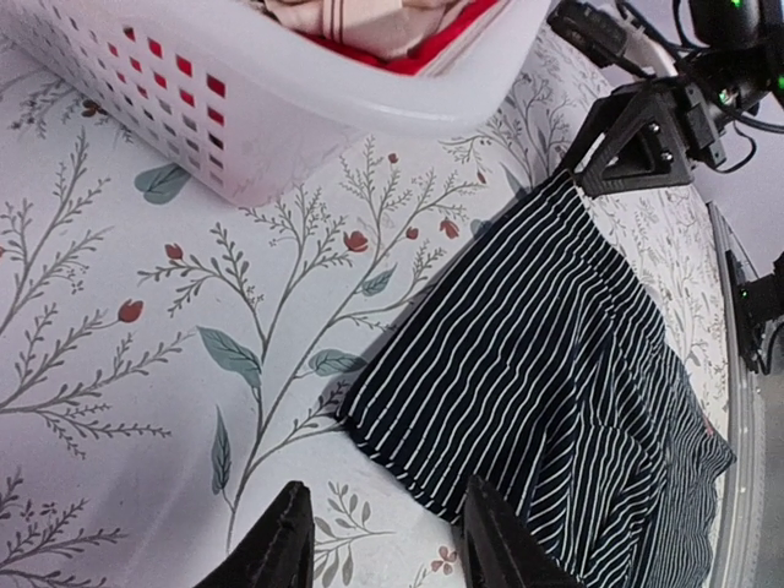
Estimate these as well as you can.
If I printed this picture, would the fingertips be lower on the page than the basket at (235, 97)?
Yes.
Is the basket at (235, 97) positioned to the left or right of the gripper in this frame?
Left.
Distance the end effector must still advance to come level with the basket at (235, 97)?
About 1.3 in.
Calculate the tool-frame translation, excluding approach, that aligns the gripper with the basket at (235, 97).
Left: 1.4 in and up: 3.5 in.
